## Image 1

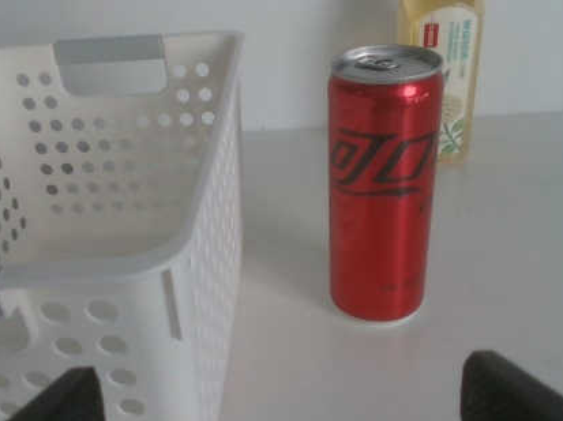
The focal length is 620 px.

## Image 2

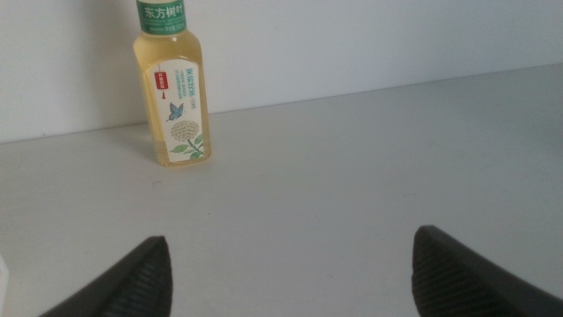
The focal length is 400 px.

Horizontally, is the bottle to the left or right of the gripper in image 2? left
